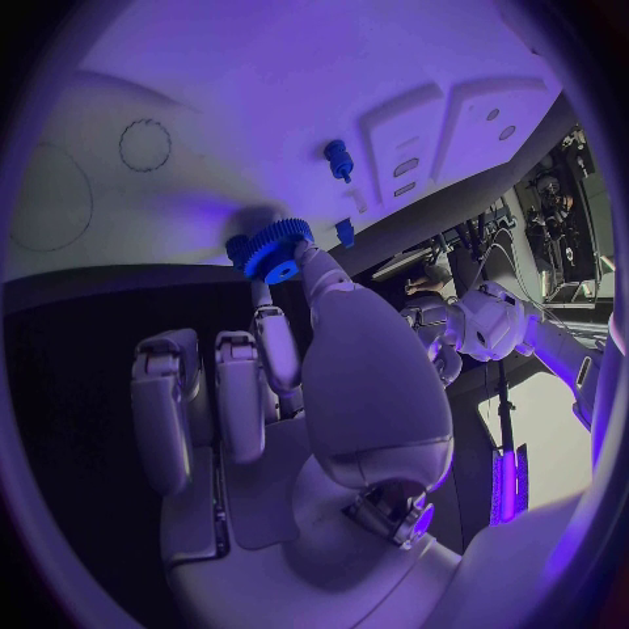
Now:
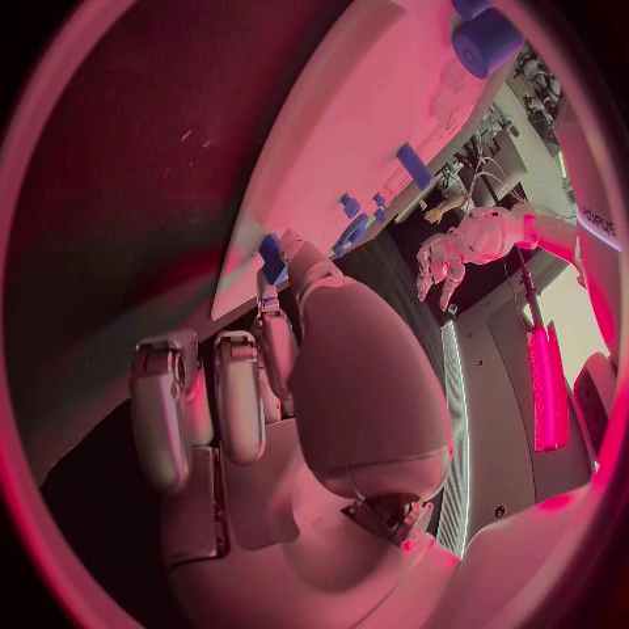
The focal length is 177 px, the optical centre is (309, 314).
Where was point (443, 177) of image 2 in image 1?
[431, 254]
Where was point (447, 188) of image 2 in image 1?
[433, 265]
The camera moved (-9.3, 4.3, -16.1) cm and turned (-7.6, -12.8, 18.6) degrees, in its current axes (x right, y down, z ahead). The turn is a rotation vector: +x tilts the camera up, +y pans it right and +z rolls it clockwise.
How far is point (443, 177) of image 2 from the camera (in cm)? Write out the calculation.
Same point in image 1: (431, 254)
Lens distortion: too large to triangulate
Depth by eye ≈ 112.6 cm
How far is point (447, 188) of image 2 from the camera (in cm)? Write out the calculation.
Same point in image 1: (433, 265)
Lens distortion: too large to triangulate
Depth by eye ≈ 116.7 cm
